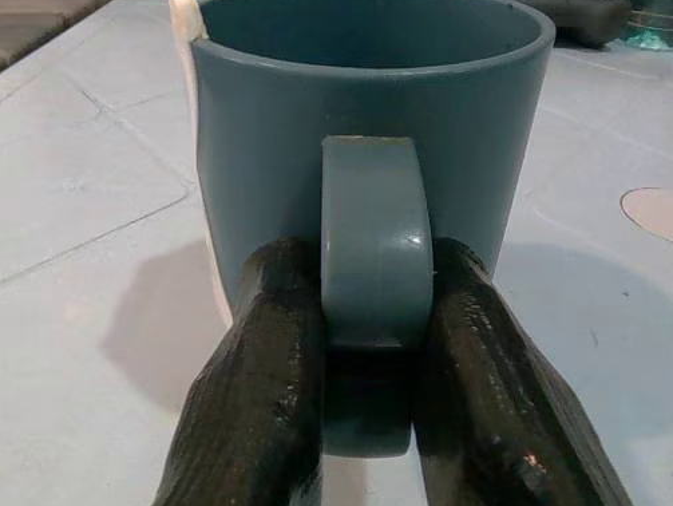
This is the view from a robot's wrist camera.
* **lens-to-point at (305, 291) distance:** 7.5 cm
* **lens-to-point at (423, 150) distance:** 9.2 cm
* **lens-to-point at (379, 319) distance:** 7.1 cm
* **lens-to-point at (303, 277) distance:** 7.8 cm
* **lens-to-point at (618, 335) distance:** 17.6 cm
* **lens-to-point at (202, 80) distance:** 10.0 cm
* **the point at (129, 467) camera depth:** 13.1 cm
